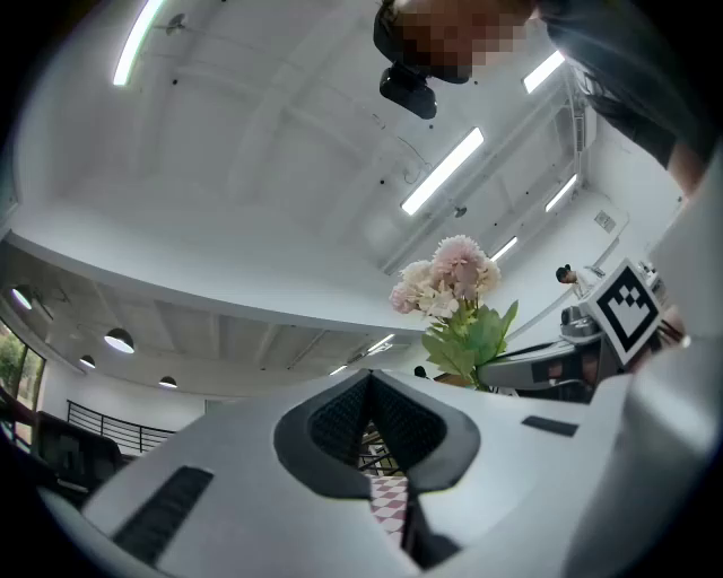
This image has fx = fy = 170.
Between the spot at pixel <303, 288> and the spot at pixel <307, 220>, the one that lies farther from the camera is the spot at pixel <307, 220>.
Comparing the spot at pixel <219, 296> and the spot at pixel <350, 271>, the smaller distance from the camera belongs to the spot at pixel <219, 296>.
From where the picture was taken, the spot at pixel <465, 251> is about 0.6 feet away.
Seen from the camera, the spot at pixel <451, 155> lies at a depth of 4.9 feet.
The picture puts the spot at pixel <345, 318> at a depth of 7.3 feet.
